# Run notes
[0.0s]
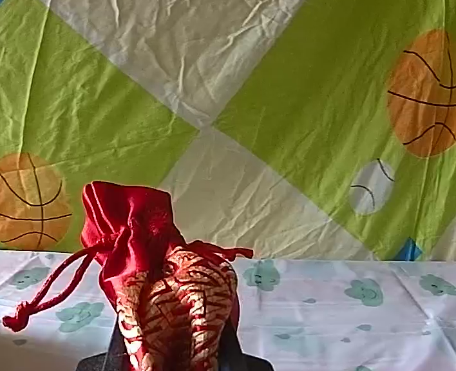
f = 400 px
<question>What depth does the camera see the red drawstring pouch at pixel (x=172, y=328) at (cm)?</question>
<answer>9.6 centimeters</answer>
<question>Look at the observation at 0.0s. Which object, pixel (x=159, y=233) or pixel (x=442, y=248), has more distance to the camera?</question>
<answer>pixel (x=442, y=248)</answer>
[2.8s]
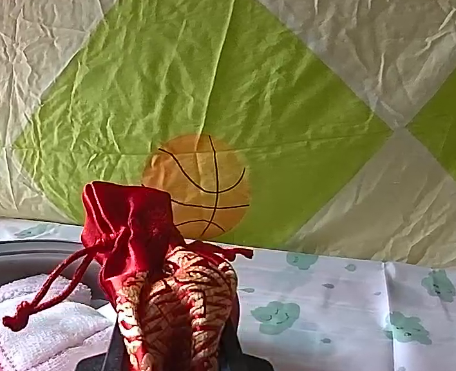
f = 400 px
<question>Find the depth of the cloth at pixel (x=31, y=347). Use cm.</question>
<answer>18.2 centimeters</answer>
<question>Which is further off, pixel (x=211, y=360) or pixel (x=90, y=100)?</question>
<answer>pixel (x=90, y=100)</answer>
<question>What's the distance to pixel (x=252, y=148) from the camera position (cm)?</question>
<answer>47.0 centimeters</answer>
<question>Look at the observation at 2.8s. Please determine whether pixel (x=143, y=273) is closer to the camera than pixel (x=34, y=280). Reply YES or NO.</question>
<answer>YES</answer>
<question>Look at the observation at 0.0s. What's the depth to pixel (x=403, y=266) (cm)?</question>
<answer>46.8 centimeters</answer>
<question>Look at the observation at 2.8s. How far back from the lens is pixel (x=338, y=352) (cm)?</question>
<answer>29.2 centimeters</answer>
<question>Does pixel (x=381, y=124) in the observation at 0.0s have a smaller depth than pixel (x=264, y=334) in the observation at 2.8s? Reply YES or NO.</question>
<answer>NO</answer>
